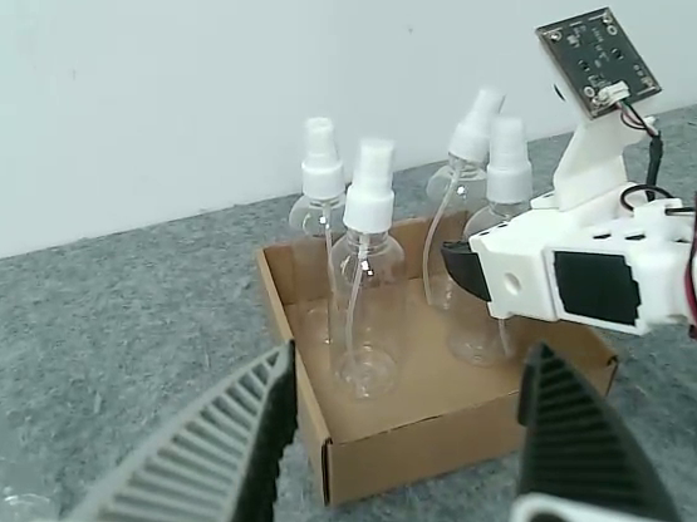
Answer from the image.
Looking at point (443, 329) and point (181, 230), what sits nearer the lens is point (443, 329).
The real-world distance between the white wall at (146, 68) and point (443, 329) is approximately 28.6 cm.
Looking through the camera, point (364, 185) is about 27.0 cm away.
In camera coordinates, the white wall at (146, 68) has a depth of 42.1 cm.
